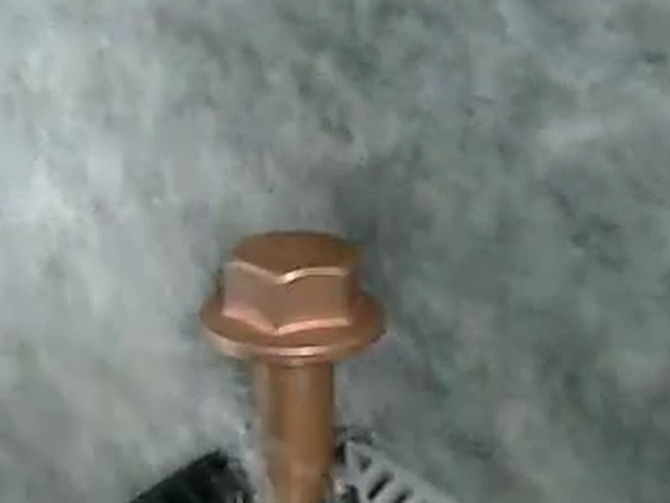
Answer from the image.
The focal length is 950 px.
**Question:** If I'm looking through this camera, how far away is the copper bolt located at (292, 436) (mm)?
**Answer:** About 107 mm.

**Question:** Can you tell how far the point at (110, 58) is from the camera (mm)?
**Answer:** Its depth is about 110 mm.

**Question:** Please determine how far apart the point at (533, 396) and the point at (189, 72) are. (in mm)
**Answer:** Approximately 54 mm.

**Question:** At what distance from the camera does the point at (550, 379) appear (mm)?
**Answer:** 111 mm, roughly.

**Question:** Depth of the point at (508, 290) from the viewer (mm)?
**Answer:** That's 109 mm.

